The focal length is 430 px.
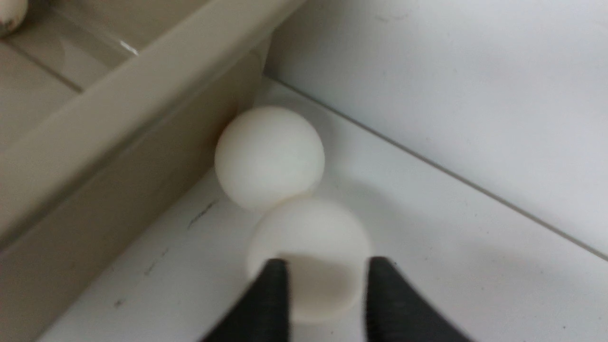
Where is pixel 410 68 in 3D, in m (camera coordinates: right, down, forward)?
(0.037, -0.042, 0.165)

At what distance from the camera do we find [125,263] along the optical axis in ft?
0.508

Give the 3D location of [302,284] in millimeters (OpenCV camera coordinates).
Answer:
(-3, 29, 118)

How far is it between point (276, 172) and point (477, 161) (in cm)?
8.8

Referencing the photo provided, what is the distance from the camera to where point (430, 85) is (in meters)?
0.165

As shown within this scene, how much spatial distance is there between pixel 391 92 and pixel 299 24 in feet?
0.160

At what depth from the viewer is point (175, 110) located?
0.270 ft

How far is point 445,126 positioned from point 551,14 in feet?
0.200

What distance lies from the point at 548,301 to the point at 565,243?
0.026 meters

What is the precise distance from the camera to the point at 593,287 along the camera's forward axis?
159 millimetres

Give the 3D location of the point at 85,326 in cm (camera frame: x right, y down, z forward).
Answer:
(-7.5, 4.9, 14.3)

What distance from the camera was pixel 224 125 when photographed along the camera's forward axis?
0.521 feet

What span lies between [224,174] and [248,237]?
0.029 metres

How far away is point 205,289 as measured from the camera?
152mm

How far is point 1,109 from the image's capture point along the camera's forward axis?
0.183 metres

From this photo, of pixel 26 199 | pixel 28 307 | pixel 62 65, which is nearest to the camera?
pixel 26 199

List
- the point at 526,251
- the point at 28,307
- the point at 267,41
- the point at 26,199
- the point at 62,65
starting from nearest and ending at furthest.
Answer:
the point at 26,199 → the point at 28,307 → the point at 267,41 → the point at 526,251 → the point at 62,65

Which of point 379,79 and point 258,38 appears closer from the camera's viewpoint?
point 258,38

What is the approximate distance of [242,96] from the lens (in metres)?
0.155

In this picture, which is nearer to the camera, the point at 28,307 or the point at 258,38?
the point at 258,38

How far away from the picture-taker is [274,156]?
5.63 inches

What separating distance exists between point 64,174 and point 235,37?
0.043 metres

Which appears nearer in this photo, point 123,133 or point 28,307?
point 123,133
